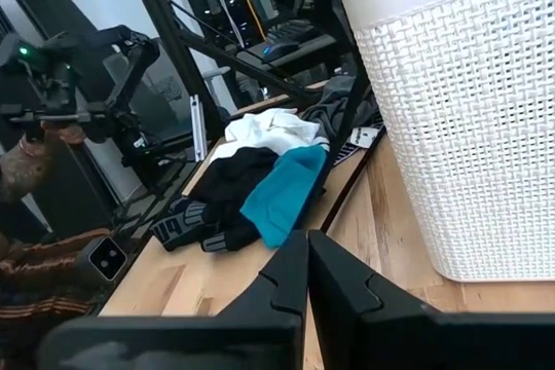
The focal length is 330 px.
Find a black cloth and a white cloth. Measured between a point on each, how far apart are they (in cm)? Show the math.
Black cloth: pixel (218, 227), depth ≈ 39.3 cm
White cloth: pixel (273, 128), depth ≈ 54.0 cm
Offset across the image ≈ 15.5 cm
Depth offset = 54.0 - 39.3 = 14.7 cm
Total distance = sqrt(offset across the image^2 + depth offset^2) = sqrt(15.5^2 + 14.7^2) = 21.4 cm
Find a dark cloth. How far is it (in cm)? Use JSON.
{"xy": [326, 112], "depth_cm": 52.8}
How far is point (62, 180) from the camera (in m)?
2.26
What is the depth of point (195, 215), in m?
0.40
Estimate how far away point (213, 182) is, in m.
0.43
